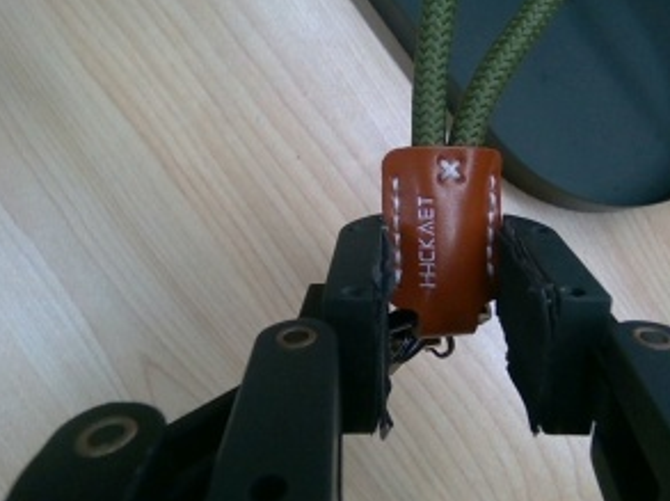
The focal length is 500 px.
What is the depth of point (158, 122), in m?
0.233
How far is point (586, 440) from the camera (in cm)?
23.7
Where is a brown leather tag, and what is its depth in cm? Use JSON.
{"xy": [440, 179], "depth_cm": 9.2}
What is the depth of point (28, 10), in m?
0.232
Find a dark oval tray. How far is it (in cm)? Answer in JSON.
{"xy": [636, 99], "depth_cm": 25.5}
